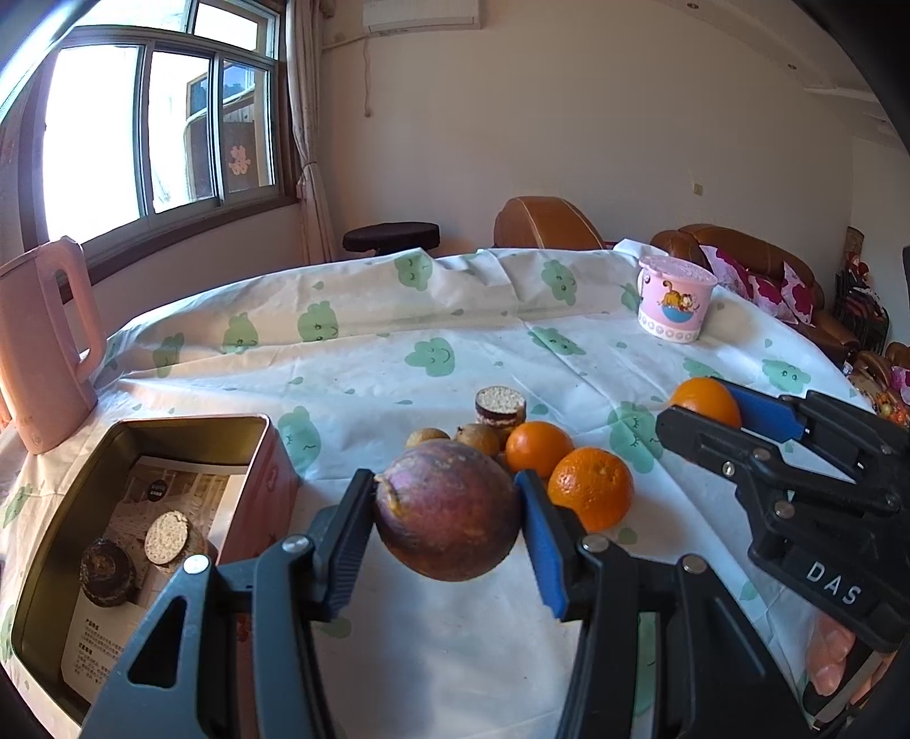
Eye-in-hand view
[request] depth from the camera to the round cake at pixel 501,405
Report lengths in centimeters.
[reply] 20.9 cm
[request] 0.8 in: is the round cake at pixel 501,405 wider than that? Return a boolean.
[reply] True
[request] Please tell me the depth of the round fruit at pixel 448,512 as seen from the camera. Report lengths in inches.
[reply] 3.5 in
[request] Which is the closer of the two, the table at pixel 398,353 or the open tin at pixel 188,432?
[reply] The open tin
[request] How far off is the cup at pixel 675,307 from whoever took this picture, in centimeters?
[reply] 32.0 cm
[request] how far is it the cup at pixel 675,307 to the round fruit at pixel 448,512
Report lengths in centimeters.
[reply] 36.8 cm
